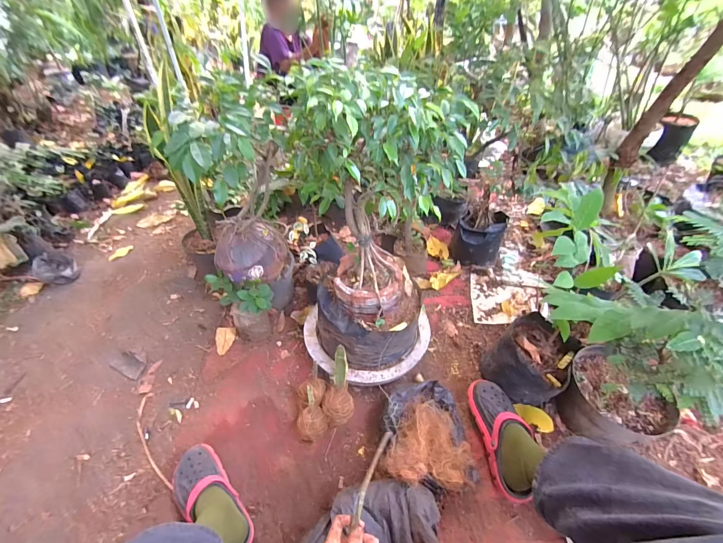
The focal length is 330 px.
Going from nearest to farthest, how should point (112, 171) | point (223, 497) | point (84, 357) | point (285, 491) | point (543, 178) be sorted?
point (223, 497)
point (285, 491)
point (84, 357)
point (543, 178)
point (112, 171)

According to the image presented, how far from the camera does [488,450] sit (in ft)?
2.480

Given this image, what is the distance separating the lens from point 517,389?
0.827 meters

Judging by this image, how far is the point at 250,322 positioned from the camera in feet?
3.368

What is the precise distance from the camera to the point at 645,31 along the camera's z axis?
1455mm

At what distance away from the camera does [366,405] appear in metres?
0.879

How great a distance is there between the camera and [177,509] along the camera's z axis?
73.6 centimetres

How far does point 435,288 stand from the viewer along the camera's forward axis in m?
1.179

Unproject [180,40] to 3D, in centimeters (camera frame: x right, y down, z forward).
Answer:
(-95.1, -121.1, 172.7)

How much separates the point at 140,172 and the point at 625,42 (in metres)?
2.580

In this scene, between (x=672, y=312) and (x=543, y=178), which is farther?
(x=543, y=178)

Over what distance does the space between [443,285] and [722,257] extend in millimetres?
743

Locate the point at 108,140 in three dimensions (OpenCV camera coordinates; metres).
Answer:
(-1.624, -0.841, 2.109)

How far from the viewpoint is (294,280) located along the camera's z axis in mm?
1245

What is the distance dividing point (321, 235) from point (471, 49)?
892 mm

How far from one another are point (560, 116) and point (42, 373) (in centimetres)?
180.3

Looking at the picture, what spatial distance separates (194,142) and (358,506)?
76.3 centimetres

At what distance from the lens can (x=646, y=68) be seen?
1468 mm

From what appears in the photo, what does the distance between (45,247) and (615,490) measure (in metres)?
1.938

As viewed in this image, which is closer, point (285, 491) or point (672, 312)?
point (672, 312)

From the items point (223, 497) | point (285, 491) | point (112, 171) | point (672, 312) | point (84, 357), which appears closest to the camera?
point (672, 312)

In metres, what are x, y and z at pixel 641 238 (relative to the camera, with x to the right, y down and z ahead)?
(0.937, -0.109, 1.101)

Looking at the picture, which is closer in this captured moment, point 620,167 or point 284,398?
point 284,398
